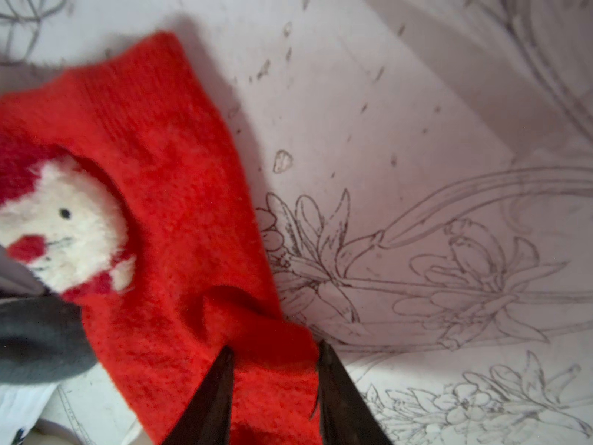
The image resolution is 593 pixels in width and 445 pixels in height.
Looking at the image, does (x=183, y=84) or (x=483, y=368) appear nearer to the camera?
(x=183, y=84)

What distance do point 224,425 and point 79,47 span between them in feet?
0.37

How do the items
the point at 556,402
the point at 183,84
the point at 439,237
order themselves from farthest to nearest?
the point at 556,402, the point at 439,237, the point at 183,84

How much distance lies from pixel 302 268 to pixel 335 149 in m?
0.04

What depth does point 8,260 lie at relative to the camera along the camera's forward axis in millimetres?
88

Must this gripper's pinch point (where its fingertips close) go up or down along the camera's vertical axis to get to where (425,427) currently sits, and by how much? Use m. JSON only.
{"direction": "down", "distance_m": 0.031}

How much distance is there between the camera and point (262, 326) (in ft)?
0.28

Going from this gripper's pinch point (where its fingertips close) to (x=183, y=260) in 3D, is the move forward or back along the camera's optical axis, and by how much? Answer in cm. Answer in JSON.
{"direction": "back", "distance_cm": 2.0}

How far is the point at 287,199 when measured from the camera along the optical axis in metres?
0.08

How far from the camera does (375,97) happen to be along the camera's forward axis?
0.212 feet

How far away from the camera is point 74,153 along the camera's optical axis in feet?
0.22

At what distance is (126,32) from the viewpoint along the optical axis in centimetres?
6.1

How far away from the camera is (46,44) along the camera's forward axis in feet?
0.21

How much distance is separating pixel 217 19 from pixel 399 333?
10.6 centimetres

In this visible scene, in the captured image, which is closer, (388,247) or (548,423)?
(388,247)

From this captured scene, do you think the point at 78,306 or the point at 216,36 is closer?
the point at 216,36

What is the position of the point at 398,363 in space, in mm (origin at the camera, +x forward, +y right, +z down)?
(99, 38, 49)

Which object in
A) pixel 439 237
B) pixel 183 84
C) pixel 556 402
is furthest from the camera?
pixel 556 402

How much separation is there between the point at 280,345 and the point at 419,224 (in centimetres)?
5.7

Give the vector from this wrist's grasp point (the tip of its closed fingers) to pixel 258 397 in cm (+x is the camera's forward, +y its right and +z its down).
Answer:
(0.6, -0.8, 1.7)

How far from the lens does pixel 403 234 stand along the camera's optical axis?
79mm

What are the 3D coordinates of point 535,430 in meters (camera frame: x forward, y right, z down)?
(0.107, 0.092, 0.075)

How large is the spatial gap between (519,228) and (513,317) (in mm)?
30

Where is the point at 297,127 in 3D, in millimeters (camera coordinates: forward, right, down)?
(68, 0, -24)

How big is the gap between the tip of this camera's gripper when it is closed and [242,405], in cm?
2.7

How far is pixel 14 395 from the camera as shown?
10.0 centimetres

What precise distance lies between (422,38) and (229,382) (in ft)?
0.35
